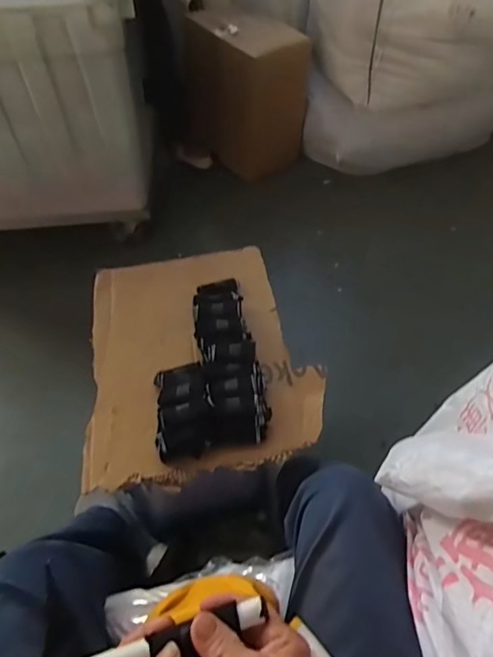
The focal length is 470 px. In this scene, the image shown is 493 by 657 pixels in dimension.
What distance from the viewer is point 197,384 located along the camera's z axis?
731mm

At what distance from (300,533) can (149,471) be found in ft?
0.814

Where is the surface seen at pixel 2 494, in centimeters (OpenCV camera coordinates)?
(-50.9, 34.2, 106.2)

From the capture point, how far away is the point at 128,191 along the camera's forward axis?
1.289 m

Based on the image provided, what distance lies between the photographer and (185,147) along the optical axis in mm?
1742

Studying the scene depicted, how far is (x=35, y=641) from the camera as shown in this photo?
0.486 m

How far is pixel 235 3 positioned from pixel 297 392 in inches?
61.20

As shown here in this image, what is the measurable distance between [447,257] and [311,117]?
0.659 metres

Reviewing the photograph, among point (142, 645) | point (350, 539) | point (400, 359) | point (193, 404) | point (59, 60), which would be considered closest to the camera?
point (142, 645)

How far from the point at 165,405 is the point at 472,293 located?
1.166 m

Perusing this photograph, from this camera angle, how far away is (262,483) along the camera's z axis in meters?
0.960

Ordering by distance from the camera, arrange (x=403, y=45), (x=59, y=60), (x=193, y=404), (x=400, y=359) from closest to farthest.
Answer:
(x=193, y=404) → (x=59, y=60) → (x=403, y=45) → (x=400, y=359)

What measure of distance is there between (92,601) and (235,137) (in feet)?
4.386

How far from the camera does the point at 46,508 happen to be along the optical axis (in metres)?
1.095

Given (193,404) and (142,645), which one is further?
(193,404)

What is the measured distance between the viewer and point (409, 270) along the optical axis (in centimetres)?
152.8

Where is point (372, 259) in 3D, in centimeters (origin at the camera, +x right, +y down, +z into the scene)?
(41.9, -23.3, 153.2)

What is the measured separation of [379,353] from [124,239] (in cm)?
90.5

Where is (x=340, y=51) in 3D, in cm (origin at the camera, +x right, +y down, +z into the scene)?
(29.4, -86.8, 136.9)

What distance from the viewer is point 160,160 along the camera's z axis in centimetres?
171.1

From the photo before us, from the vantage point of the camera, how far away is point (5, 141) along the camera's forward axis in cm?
112.5

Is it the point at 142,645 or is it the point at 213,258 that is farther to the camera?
the point at 213,258

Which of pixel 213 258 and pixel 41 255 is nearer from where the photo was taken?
pixel 213 258
